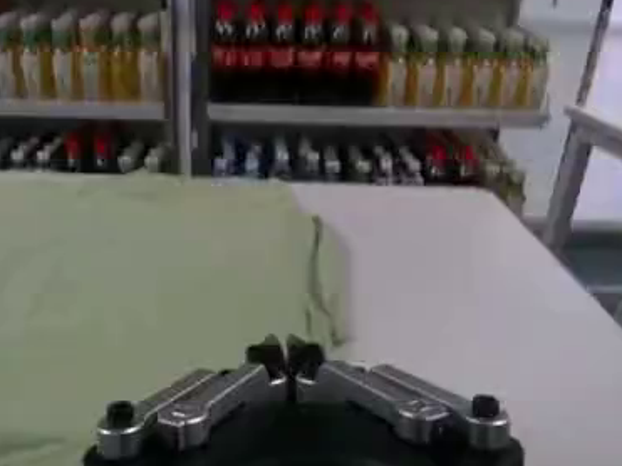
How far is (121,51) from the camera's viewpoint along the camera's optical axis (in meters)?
1.36

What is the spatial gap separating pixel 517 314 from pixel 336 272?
0.17m

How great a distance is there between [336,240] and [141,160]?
1049 millimetres

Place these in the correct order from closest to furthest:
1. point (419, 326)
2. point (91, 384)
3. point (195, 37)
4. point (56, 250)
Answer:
1. point (91, 384)
2. point (419, 326)
3. point (56, 250)
4. point (195, 37)

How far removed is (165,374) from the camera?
38.8cm

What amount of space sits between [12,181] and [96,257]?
0.821 ft

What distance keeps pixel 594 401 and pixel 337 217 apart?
0.34m

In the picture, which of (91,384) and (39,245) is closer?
(91,384)

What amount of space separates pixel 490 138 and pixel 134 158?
1.05m

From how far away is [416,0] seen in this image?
5.418 feet

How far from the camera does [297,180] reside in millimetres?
1514

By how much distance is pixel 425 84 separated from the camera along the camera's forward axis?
143.5 cm

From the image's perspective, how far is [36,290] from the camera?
0.47 metres

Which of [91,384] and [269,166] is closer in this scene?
[91,384]

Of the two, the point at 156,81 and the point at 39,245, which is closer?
the point at 39,245

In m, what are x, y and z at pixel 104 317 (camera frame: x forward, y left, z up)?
(0.444, 0.170, -0.069)

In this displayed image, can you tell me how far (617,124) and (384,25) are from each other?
606 mm

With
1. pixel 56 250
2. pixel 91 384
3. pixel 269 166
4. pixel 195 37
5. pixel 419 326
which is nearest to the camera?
pixel 91 384

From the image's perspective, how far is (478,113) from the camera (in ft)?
4.77

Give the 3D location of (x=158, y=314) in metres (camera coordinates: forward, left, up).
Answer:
(0.456, 0.128, -0.068)

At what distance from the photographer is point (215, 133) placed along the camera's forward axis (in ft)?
5.28

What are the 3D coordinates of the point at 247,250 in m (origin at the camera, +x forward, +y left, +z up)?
(0.574, 0.067, -0.018)

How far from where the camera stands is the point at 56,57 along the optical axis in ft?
4.38
